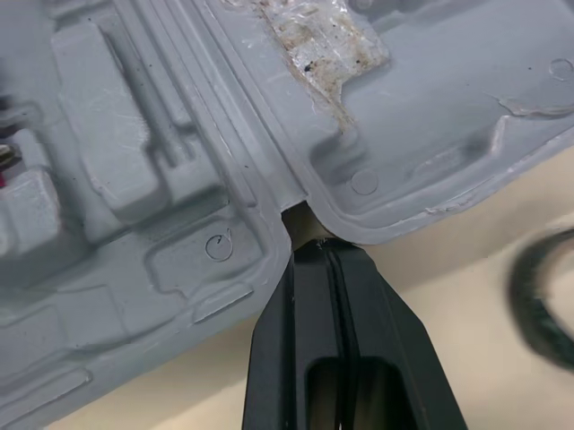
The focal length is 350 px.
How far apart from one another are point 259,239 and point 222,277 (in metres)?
0.016

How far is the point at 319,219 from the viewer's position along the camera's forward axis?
0.297 ft

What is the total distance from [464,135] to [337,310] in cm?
7.1

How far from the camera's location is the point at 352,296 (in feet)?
0.226

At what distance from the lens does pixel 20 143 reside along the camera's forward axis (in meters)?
0.111

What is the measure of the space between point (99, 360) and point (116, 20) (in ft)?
0.353

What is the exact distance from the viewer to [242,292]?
0.300 ft

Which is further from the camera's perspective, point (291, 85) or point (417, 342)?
point (291, 85)

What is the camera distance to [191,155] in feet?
0.333

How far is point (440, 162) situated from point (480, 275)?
0.040 m

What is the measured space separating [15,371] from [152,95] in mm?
87

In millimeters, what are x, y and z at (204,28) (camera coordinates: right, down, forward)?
(-26, -58, 107)

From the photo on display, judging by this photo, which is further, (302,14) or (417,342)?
(302,14)

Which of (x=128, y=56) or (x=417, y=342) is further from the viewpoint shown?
(x=128, y=56)

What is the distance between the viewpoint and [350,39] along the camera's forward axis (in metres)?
0.114

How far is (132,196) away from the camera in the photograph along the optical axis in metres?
0.093

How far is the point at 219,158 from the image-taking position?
0.098 meters

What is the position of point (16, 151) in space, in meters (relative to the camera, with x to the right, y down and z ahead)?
(-0.087, -0.021, 0.111)

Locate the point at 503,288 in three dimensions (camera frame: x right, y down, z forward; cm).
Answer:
(6.8, 2.2, 11.0)

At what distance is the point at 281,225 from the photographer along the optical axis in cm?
9.0

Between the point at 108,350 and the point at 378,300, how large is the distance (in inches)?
2.90
